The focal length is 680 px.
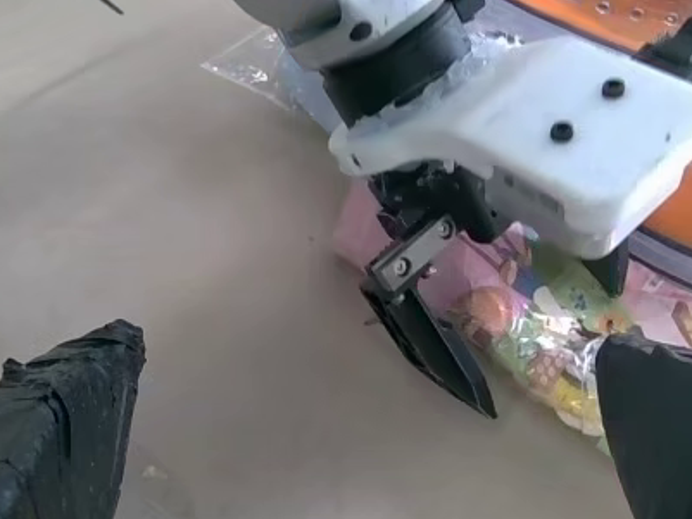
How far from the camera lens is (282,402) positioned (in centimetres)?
26.4

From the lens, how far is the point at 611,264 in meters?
0.274

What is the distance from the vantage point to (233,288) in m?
0.299

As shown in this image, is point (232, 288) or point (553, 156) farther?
point (232, 288)

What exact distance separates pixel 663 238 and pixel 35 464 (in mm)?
277

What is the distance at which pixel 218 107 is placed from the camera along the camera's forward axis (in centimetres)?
37.2

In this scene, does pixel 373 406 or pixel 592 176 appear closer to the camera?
pixel 592 176

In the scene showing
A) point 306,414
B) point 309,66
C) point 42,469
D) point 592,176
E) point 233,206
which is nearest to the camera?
point 42,469

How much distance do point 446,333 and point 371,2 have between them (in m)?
0.121

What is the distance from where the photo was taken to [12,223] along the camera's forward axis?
31.4cm

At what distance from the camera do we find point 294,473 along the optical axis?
0.248 meters

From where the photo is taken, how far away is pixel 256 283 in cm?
30.1

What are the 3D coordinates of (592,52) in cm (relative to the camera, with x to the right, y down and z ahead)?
(6.3, -5.3, 18.2)

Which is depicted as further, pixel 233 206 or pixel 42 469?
pixel 233 206

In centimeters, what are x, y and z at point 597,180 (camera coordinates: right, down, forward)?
(5.7, -1.8, 15.9)

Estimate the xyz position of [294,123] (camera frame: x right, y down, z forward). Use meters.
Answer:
(-0.028, -0.072, 0.367)

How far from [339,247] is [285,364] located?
62 millimetres

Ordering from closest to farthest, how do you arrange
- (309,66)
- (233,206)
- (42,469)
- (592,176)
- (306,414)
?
(42,469), (592,176), (309,66), (306,414), (233,206)

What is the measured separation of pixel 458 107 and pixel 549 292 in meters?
0.110

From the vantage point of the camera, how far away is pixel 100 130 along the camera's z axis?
0.357m

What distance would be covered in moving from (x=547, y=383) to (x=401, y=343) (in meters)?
0.056

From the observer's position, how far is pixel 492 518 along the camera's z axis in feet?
0.800

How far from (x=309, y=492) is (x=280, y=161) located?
174 millimetres
